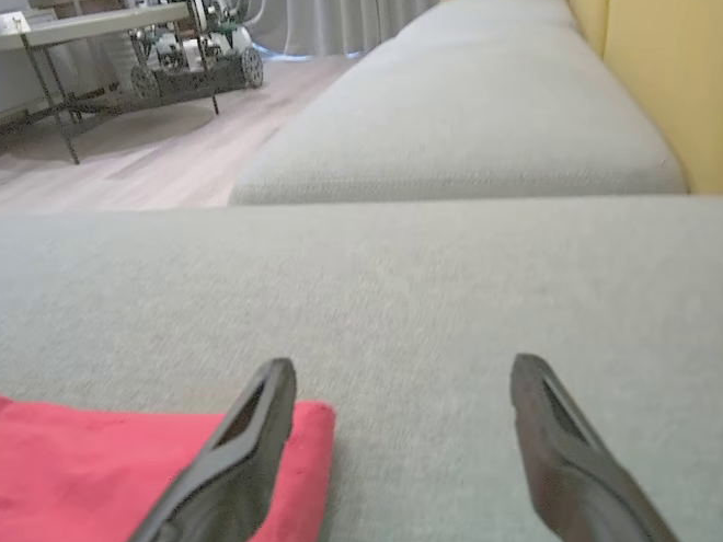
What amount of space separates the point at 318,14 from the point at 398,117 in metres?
3.262

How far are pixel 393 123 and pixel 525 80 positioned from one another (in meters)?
0.248

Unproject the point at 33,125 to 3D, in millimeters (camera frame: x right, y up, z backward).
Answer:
(-1701, 757, -2910)

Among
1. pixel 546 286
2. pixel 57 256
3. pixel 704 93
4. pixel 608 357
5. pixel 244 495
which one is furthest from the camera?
pixel 704 93

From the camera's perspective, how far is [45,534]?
174 mm

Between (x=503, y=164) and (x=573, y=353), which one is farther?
(x=503, y=164)

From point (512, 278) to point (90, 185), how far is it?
6.168 ft

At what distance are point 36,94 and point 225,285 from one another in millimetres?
2728

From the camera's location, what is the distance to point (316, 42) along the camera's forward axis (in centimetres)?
369.3

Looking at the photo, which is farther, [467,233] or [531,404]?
[467,233]

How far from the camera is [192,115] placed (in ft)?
8.583

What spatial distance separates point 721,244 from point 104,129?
2756 mm

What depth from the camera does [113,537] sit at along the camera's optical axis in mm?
174

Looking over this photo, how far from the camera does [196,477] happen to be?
0.266 ft

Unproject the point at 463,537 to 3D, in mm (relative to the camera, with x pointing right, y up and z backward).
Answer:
(36, -93, -186)

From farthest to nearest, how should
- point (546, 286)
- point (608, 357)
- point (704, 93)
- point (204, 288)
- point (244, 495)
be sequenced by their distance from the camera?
point (704, 93) → point (204, 288) → point (546, 286) → point (608, 357) → point (244, 495)

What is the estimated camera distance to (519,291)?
0.299 metres

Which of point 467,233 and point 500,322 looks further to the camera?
point 467,233

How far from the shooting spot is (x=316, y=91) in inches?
107.13

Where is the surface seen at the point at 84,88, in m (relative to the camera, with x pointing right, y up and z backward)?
(-1.542, 1.022, -3.127)

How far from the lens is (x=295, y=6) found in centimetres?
363.4

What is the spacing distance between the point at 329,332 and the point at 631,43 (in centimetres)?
97.7

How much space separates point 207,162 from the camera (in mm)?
1919
